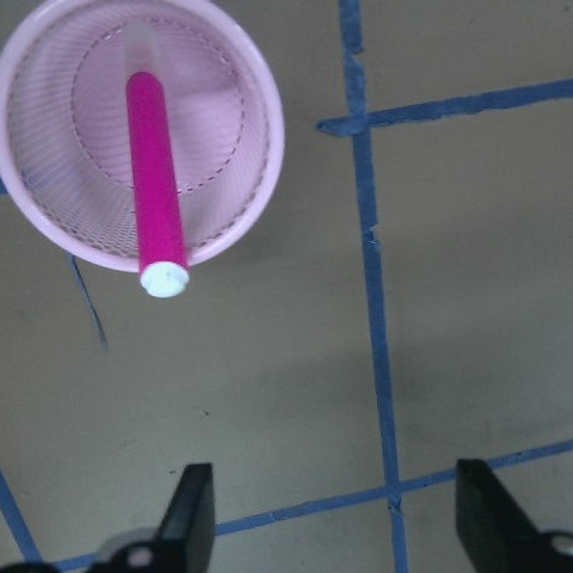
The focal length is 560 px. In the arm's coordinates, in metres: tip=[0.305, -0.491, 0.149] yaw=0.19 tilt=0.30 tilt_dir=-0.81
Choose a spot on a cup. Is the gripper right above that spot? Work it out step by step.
Cup: pixel (216, 143)
Going straight down, the gripper lands at: (265, 291)
Gap right in the picture ≈ -0.022 m
Gap up in the picture ≈ 0.082 m
Picture right, in the arm's axes = (cos(yaw), sin(yaw)) = (cos(0.19), sin(0.19)) = (0.982, 0.189)
Picture up, in the arm's axes = (-sin(yaw), cos(yaw)) = (-0.189, 0.982)
Move = gap right × picture right + gap up × picture up = -0.022 × (0.982, 0.189) + 0.082 × (-0.189, 0.982) = (-0.037, 0.076) m
Target = tip + move = (0.305, -0.491) + (-0.037, 0.076) = (0.268, -0.415) m
Length of the move = √((-0.037)² + 0.076²) = 0.085 m
Lined up (within 0.02 m)? 0.085 ≥ 0.02, so no
